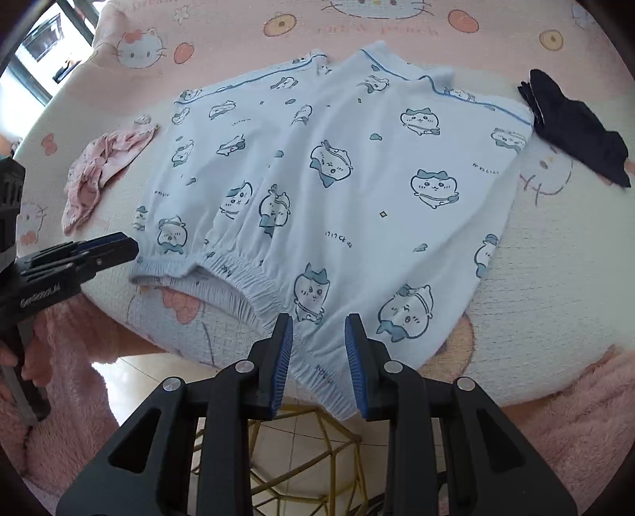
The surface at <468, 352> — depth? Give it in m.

0.132 meters

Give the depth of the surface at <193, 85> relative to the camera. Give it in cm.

42.4 centimeters

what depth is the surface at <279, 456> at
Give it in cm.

55.3 centimeters

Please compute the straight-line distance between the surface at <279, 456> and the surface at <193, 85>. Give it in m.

1.032 meters

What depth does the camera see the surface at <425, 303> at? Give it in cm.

13.8 centimeters

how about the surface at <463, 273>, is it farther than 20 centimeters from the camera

no

